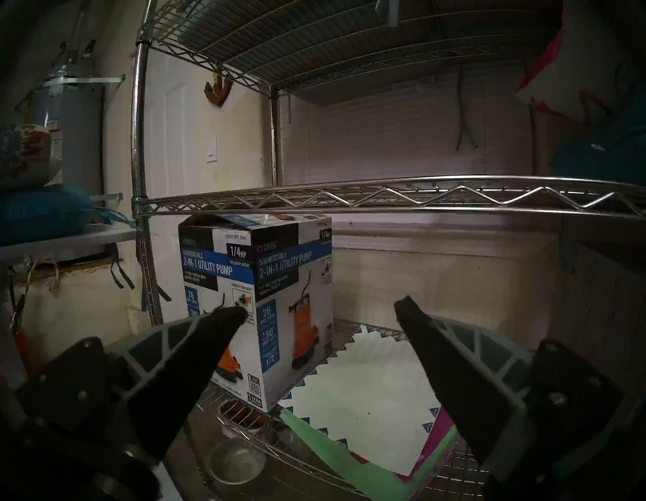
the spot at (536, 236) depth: 557 mm
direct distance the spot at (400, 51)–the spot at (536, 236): 578 mm
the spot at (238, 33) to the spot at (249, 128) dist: 473 mm
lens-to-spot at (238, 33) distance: 451 mm
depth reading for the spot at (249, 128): 913 mm
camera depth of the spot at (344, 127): 822 mm
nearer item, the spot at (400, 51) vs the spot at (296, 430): the spot at (296, 430)
